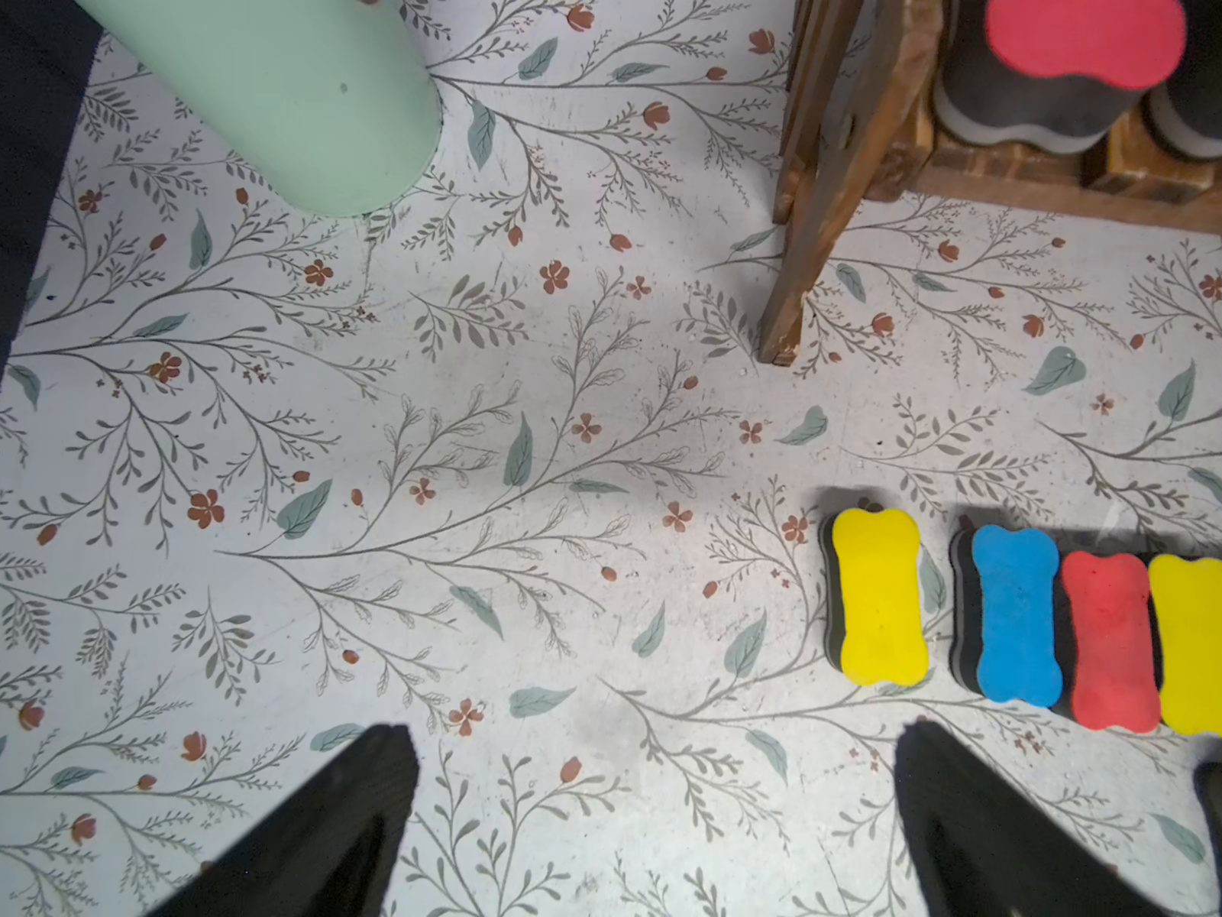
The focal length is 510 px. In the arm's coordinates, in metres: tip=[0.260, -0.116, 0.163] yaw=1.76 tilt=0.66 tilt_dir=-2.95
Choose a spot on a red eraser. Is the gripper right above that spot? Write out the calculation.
Red eraser: at (1117, 43)
Where the gripper would land: (648, 635)
Gap right in the picture ≈ 0.090 m
Gap up in the picture ≈ 0.122 m
Picture right, in the arm's axes = (cos(yaw), sin(yaw)) = (cos(1.76), sin(1.76)) = (-0.188, 0.982)
Picture up, in the arm's axes = (-sin(yaw), cos(yaw)) = (-0.982, -0.188)
Move = gap right × picture right + gap up × picture up = 0.090 × (-0.188, 0.982) + 0.122 × (-0.982, -0.188) = (-0.137, 0.065) m
New position = tip + move = (0.260, -0.116) + (-0.137, 0.065) = (0.123, -0.051) m
Length of the move = √((-0.137)² + 0.065²) = 0.152 m
Lined up (within 0.02 m)? 0.152 ≥ 0.02, so no
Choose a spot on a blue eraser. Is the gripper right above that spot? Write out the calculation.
Blue eraser: at (1016, 558)
Where the gripper would land: (648, 635)
Gap right in the picture ≈ 0.163 m
Gap up in the picture ≈ 0.033 m
Picture right, in the arm's axes = (cos(yaw), sin(yaw)) = (cos(1.76), sin(1.76)) = (-0.188, 0.982)
Picture up, in the arm's axes = (-sin(yaw), cos(yaw)) = (-0.982, -0.188)
Move = gap right × picture right + gap up × picture up = 0.163 × (-0.188, 0.982) + 0.033 × (-0.982, -0.188) = (-0.063, 0.154) m
New position = tip + move = (0.260, -0.116) + (-0.063, 0.154) = (0.197, 0.038) m
Length of the move = √((-0.063)² + 0.154²) = 0.166 m
Lined up (within 0.02 m)? 0.166 ≥ 0.02, so no
